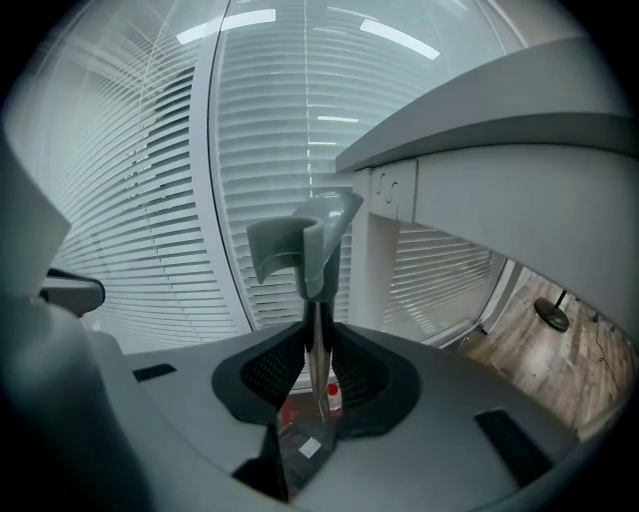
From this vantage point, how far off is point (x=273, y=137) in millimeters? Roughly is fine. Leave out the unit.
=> 197
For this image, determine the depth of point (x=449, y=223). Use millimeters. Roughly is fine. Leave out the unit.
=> 70
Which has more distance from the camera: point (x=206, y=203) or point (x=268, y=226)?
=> point (x=206, y=203)
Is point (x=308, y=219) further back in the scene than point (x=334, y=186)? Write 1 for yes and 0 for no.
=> 0
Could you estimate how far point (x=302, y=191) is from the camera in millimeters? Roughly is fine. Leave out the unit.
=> 238
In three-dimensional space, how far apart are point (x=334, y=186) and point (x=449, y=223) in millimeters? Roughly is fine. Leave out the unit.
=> 203
